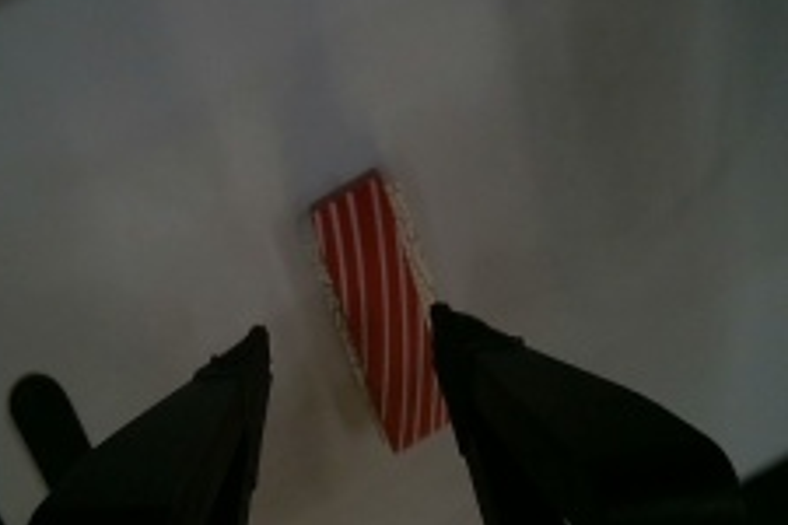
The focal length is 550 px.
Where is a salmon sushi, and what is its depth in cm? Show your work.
Position in the image: (379, 306)
Edge pixels: (345, 324), (428, 296)
Apparent size = sqrt((428 - 345)^2 + (324 - 296)^2) = 88 px
Actual size ≈ 3.2 cm
Distance from the camera = focal length * actual size / apparent size = 550 * 3.2 / 88 = 20.0 cm
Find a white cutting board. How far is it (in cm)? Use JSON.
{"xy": [103, 120], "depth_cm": 19.8}
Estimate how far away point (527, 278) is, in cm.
23.9
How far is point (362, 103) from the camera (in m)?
0.21
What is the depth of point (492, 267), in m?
0.24
